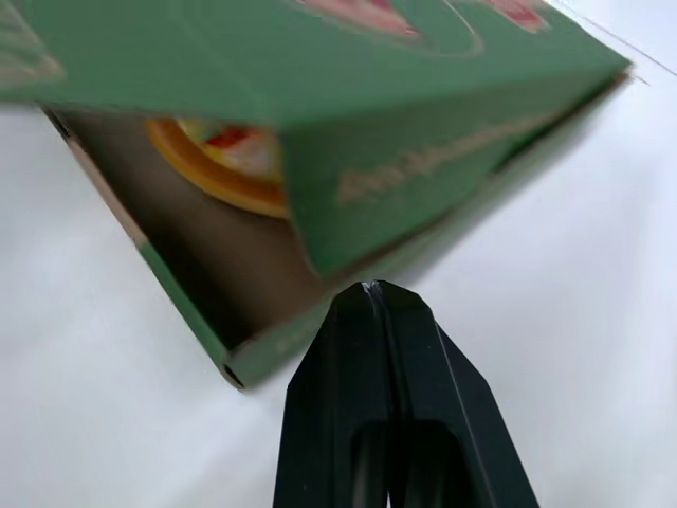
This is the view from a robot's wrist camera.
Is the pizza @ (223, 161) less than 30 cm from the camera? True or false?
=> true
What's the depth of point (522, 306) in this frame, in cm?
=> The distance from the camera to point (522, 306) is 18.7 cm.
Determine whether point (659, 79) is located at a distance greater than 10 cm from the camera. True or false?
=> true
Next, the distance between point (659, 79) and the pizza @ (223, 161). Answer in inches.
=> distance from point (659, 79) to the pizza @ (223, 161) is roughly 11.7 in
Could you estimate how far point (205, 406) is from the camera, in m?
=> Point (205, 406) has a depth from the camera of 0.148 m.
